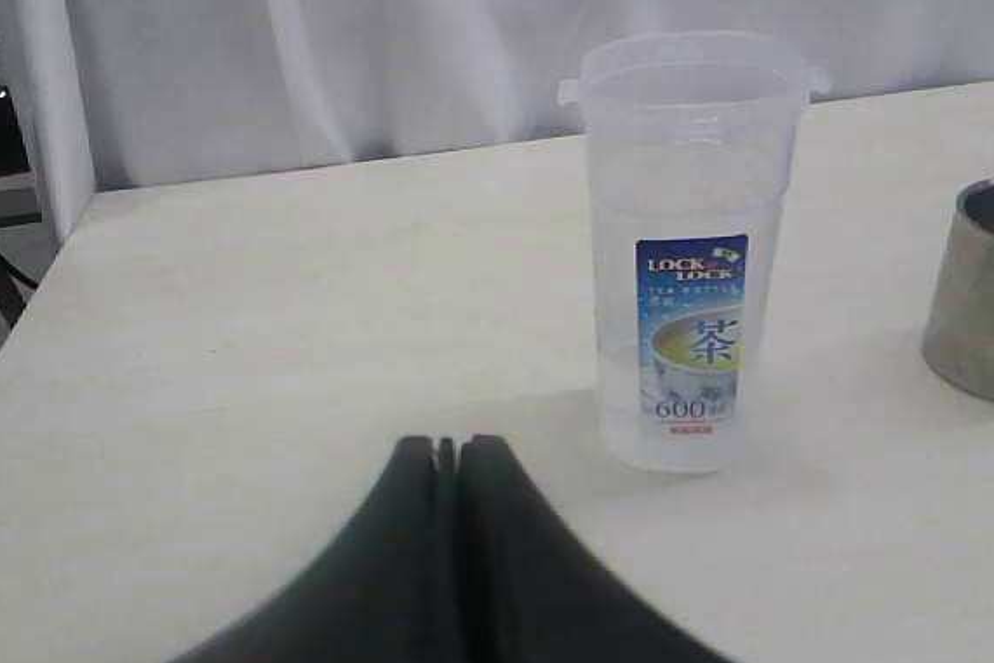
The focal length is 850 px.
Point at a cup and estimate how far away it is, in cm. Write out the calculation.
Location: (980, 296)
Edge pixels: (972, 185), (972, 395)
Apparent size = 395 - 185 = 210 px
Actual size: about 9.4 cm
Depth = focal length * actual size / apparent size = 850 * 9.4 / 210 = 38.0 cm
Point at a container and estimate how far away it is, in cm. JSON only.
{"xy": [693, 244], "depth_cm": 30.0}
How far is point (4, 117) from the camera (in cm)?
77.4
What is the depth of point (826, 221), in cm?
52.4
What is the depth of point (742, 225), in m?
0.295
